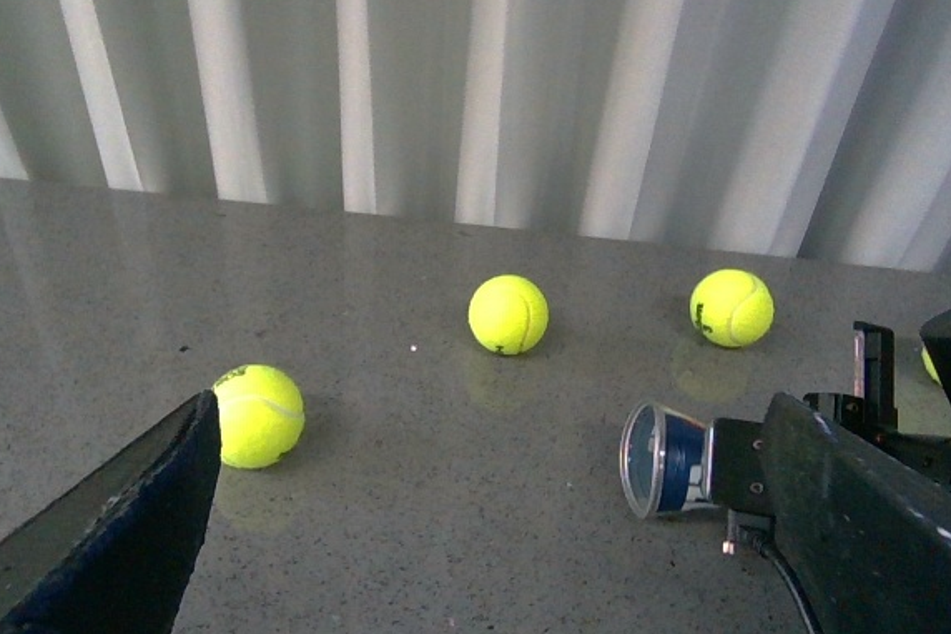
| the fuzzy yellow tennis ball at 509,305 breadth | 6.6 centimeters |
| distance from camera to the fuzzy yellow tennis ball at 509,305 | 53.7 centimeters |
